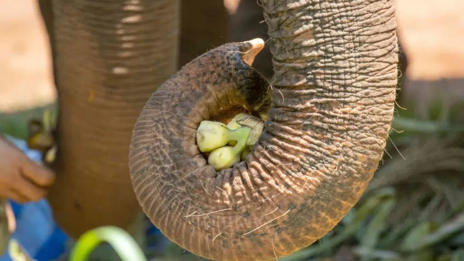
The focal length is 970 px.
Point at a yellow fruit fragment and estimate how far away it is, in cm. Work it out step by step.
Location: (229, 151)
Opposite edges: (214, 169), (249, 128)
Apparent size = sqrt((249 - 214)^2 + (169 - 128)^2) = 54 px
Physical size ≈ 8.2 cm
Depth = focal length * physical size / apparent size = 970 * 8.2 / 54 = 147.3 cm
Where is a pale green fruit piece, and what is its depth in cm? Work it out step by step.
Location: (247, 123)
Opposite edges: (228, 123), (262, 131)
Apparent size = sqrt((262 - 228)^2 + (131 - 123)^2) = 35 px
Physical size ≈ 5.4 cm
Depth = focal length * physical size / apparent size = 970 * 5.4 / 35 = 149.7 cm
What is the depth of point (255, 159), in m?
1.394
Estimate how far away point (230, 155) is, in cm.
144.8
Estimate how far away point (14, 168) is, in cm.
213.8
